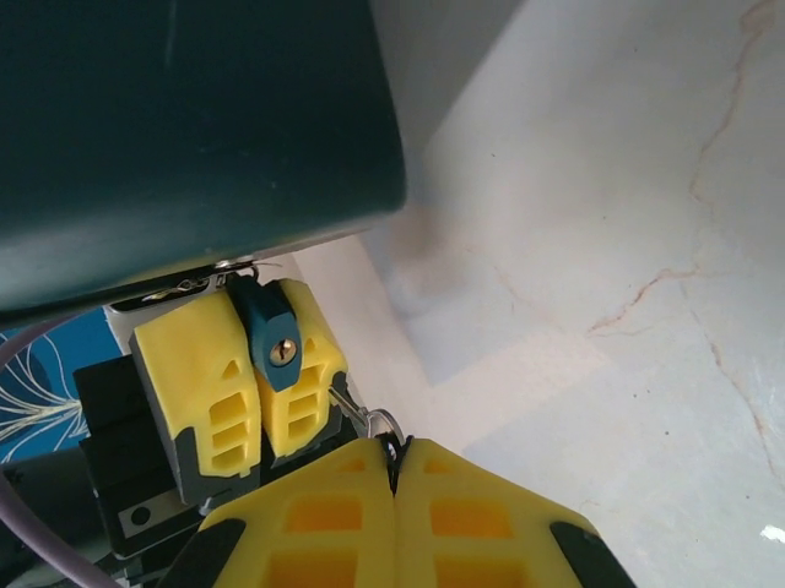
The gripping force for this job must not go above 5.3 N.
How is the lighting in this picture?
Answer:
The pale surface is brightly lit, while the dark green object casts a soft shadow onto it.
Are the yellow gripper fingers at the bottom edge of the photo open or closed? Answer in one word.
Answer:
Closed
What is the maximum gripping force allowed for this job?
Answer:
The maximum gripping force allowed is 5.3 N.
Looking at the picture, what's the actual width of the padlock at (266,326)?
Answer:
1.3 cm
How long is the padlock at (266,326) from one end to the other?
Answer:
3.2 cm
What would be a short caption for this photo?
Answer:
Yellow robot grippers handling a lock and key
